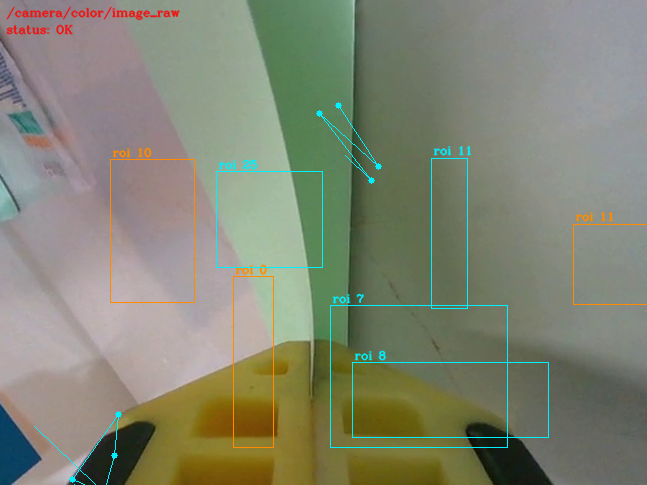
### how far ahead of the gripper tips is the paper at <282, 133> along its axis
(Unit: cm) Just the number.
3.4

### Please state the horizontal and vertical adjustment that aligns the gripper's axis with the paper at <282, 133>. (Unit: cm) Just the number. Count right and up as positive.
(-0.6, +3.3)

